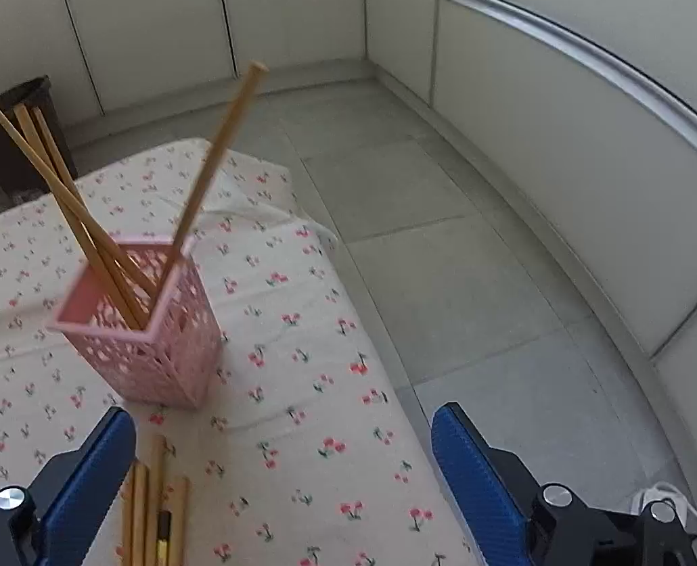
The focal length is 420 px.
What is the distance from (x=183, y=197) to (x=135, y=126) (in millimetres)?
878

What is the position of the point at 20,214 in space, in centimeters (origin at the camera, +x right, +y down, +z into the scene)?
(-41.9, -9.7, 41.4)

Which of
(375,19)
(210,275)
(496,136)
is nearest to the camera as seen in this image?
(210,275)

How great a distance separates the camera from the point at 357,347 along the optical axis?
0.310m

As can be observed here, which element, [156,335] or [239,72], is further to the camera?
[239,72]

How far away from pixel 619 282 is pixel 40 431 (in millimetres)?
729

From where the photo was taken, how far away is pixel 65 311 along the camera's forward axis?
20.7 cm

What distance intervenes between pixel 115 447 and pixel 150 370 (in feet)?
0.511

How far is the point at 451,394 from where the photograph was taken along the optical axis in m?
0.567

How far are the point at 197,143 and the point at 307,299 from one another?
11.67 inches

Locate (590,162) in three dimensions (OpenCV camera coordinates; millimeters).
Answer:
(370, -181, 535)

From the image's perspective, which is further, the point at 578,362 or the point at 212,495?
the point at 578,362

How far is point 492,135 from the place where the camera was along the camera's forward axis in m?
0.755

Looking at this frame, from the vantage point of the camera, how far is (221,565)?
20.3cm

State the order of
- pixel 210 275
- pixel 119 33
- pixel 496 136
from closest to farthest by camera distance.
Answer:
pixel 210 275
pixel 496 136
pixel 119 33

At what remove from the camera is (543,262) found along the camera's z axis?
2.412 ft

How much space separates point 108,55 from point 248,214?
2.922ft

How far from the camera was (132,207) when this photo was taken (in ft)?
1.344

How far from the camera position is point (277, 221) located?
40.6cm

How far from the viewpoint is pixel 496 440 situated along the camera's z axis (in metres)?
0.520

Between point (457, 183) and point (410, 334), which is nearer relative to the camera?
point (410, 334)

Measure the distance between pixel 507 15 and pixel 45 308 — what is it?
0.786m

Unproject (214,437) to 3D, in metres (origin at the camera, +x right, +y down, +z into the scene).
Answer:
(-0.089, 0.105, 0.259)
